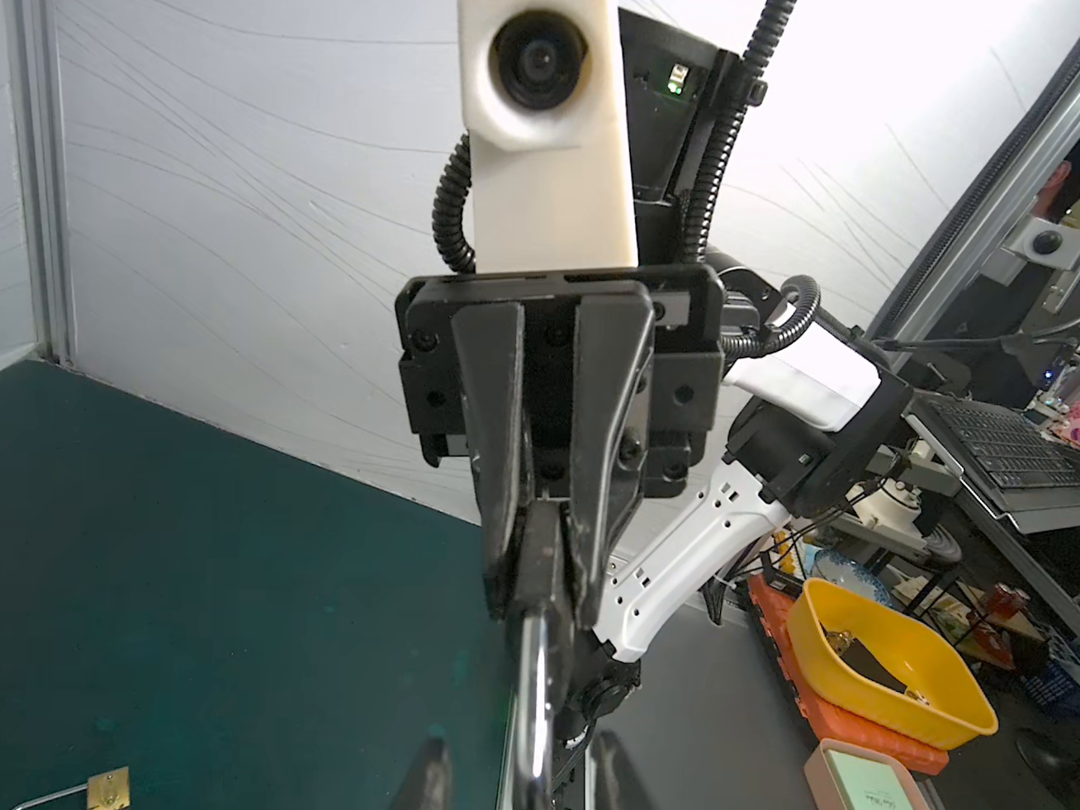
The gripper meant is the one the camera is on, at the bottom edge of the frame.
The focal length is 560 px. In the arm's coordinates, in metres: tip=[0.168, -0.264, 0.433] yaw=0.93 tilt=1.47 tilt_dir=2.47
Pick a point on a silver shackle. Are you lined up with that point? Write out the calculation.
Silver shackle: at (534, 706)
Going straight down, the gripper lands: below the picture
Offset right in the picture ≈ 0.000 m
Offset up in the picture ≈ 0.006 m
Picture right, in the arm's axes = (cos(yaw), sin(yaw)) = (cos(0.93), sin(0.93)) = (0.598, 0.802)
Picture up, in the arm's axes = (-sin(yaw), cos(yaw)) = (-0.802, 0.598)
Move = offset right × picture right + offset up × picture up = 0.000 × (0.598, 0.802) + 0.006 × (-0.802, 0.598) = (-0.005, 0.004) m
Target = tip + move = (0.168, -0.264) + (-0.005, 0.004) = (0.163, -0.260) m
Length of the move = √((-0.005)² + 0.004²) = 0.006 m
Lined up (within 0.02 m)? 0.006 < 0.02, so yes
